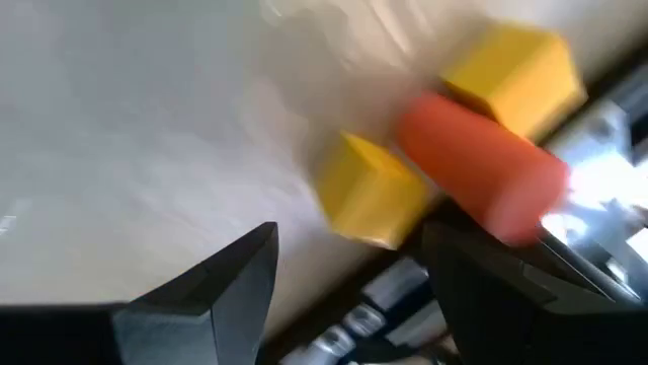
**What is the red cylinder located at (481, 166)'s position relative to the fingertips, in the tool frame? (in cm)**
4.2 cm to the right, then 2.3 cm up, then 0.7 cm forward

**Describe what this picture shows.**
A blurry close-up from a gripper's camera shows its dark fingers near two yellow blocks and a red-orange cylinder, with a shiny pale surface on one side and black and silver parts on the other.

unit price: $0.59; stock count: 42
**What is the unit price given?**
The unit price is $0.59.

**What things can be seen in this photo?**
Two yellow blocks, a red-orange cylinder, dark gripper fingers, and some black and silver parts are in view on or beside a pale surface.

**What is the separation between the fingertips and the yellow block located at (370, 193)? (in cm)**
Approx. 2.2 cm

